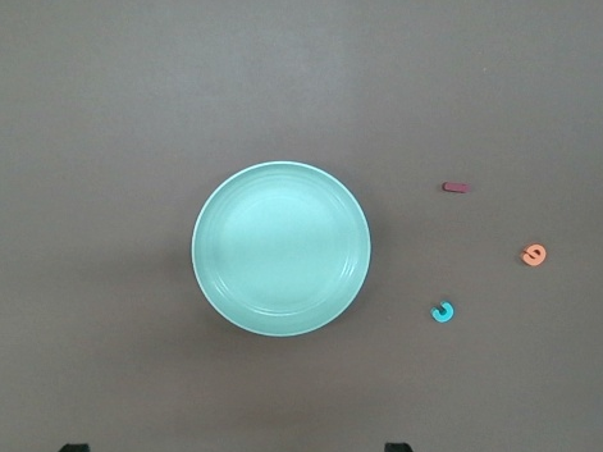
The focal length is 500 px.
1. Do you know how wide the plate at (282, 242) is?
0.20 metres
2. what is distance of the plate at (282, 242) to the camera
0.57 metres
